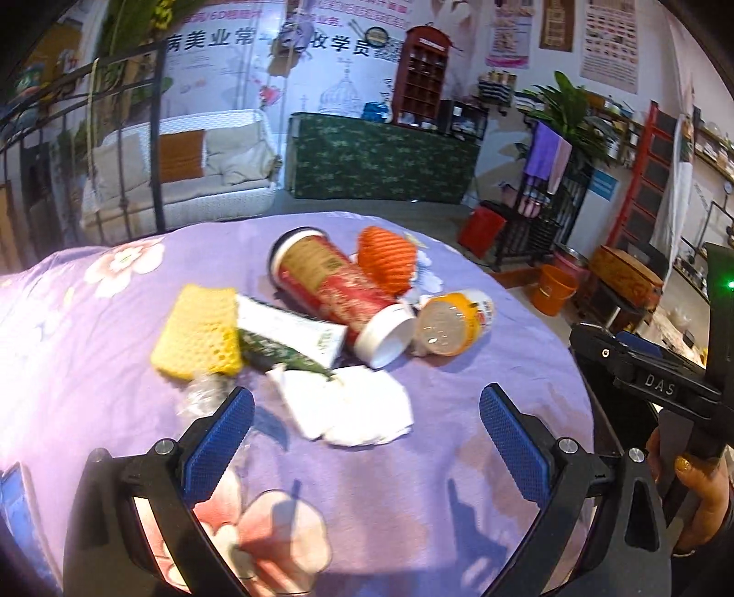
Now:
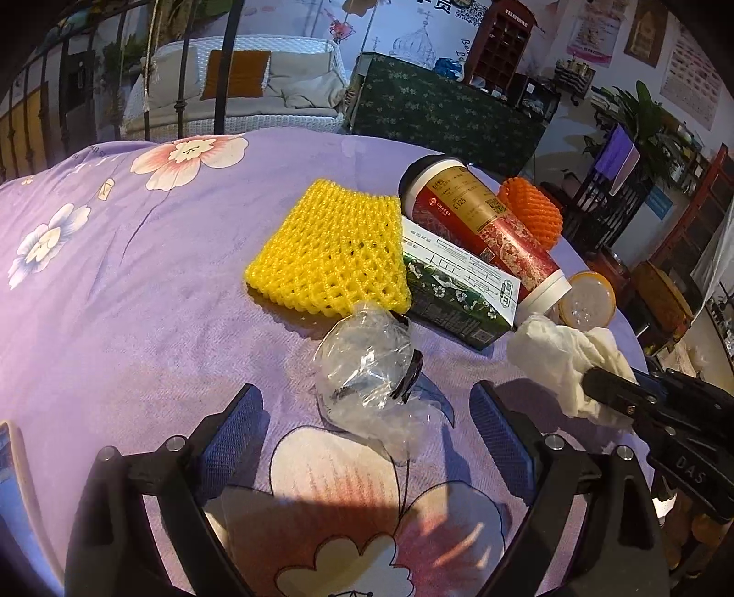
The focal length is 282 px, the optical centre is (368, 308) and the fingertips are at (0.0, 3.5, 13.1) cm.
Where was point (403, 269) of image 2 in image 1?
[235, 341]
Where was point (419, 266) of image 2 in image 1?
[251, 335]
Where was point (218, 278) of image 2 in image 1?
[141, 362]
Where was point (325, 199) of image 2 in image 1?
[190, 299]
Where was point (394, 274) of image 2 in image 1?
[227, 346]
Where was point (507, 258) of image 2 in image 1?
[337, 309]
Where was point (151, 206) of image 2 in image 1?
[100, 312]
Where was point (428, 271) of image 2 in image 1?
[257, 338]
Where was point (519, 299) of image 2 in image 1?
[348, 342]
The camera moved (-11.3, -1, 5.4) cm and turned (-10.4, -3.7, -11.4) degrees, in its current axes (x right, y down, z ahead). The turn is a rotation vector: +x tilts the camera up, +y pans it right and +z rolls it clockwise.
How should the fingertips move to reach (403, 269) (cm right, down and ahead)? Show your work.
In image 1: (235, 341)
Lens distortion: too large to triangulate
Estimated depth ≈ 15.9 cm
Right of the camera = (x - centre x) · depth / focal length = (403 - 368) · 15.9 / 282 = 2.0 cm
Down from the camera = (y - centre y) · depth / focal length = (269 - 308) · 15.9 / 282 = -2.2 cm
Offset = (right, down, depth) - fingertips = (2.0, -2.2, 15.9) - (0.0, 3.5, 13.1) = (2.0, -5.7, 2.8) cm
Would closing now pinch that exact spot? no
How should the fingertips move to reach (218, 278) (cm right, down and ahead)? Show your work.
In image 1: (141, 362)
Lens distortion: too large to triangulate
Estimated depth ≈ 17.1 cm
Right of the camera ≈ -10.2 cm
Down from the camera ≈ -2.0 cm
Offset = (right, down, depth) - fingertips = (-10.2, -2.0, 17.1) - (0.0, 3.5, 13.1) = (-10.2, -5.5, 4.0) cm
Would closing now pinch that exact spot? no
